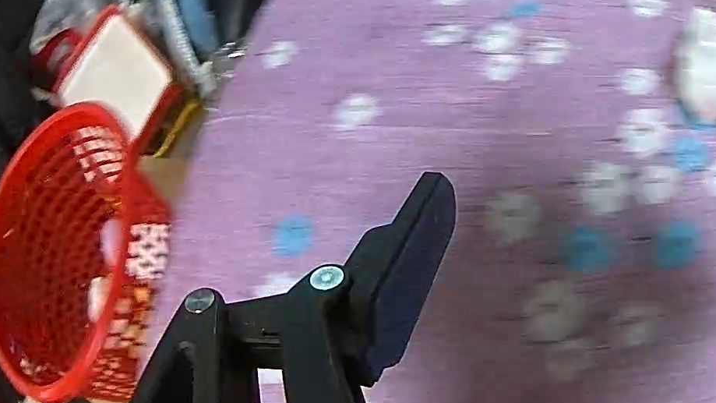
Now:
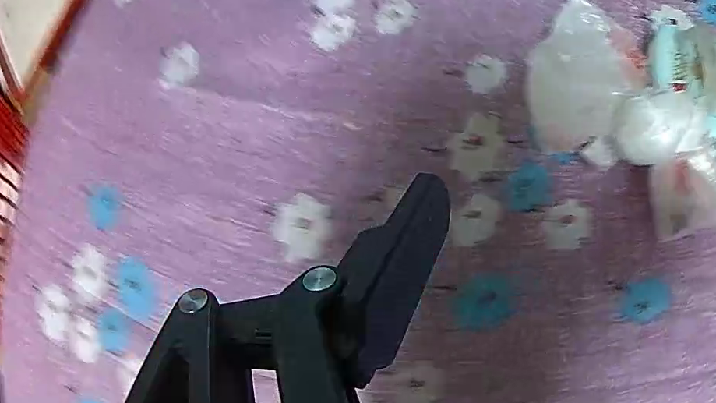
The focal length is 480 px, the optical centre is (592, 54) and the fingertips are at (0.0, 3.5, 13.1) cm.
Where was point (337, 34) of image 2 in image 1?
[507, 69]
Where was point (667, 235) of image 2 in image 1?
out of view
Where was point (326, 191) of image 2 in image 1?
[527, 184]
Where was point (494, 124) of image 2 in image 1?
[654, 114]
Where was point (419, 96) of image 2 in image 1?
[588, 104]
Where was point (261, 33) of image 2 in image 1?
[432, 77]
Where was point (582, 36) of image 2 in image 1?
[713, 32]
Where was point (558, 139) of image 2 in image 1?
[713, 107]
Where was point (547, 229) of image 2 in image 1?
[706, 183]
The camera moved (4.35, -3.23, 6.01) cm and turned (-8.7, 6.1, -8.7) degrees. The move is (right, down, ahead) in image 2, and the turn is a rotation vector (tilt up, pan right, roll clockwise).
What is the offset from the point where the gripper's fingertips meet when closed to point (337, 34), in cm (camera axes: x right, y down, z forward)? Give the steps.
In image 1: (507, 69)
Lens distortion: too large to triangulate
Depth: about 20.1 cm
Right of the camera: about -11.9 cm
Down from the camera: about -0.9 cm
Offset = (right, down, depth) - fingertips = (-11.9, -0.9, 20.1) - (0.0, 3.5, 13.1) = (-11.9, -4.4, 7.0) cm
Between the fingers? no
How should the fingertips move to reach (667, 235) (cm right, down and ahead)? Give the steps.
In image 1: out of view, so can't triangulate
Depth: about 17.7 cm
Right of the camera: about 2.9 cm
Down from the camera: about 7.1 cm
Offset = (right, down, depth) - fingertips = (2.9, 7.1, 17.7) - (0.0, 3.5, 13.1) = (2.9, 3.6, 4.6) cm
Between the fingers? no
